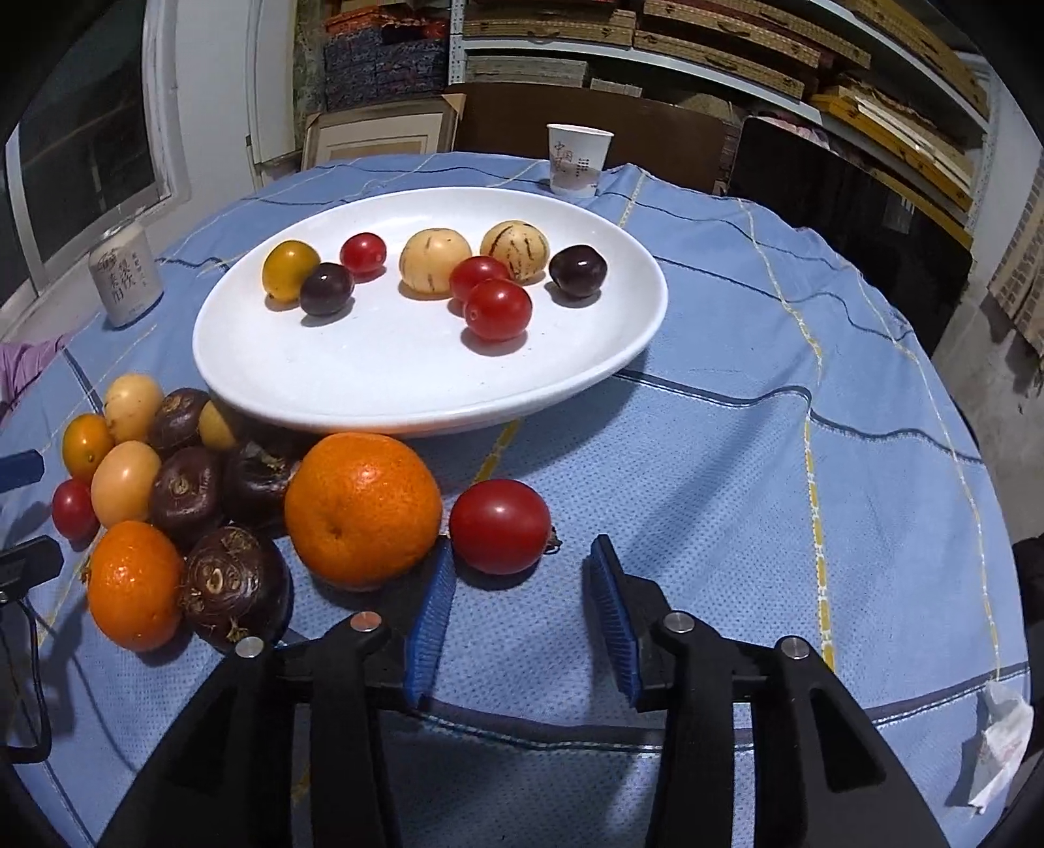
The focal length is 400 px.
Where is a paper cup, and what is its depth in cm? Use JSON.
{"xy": [578, 148], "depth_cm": 34.0}
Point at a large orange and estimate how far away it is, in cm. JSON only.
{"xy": [364, 505], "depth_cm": 9.6}
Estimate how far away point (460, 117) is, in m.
0.967
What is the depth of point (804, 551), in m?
0.132
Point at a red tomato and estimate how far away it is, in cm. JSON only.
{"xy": [498, 522], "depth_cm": 10.9}
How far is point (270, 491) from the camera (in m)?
0.116
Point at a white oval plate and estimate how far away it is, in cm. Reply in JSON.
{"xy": [404, 366], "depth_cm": 17.3}
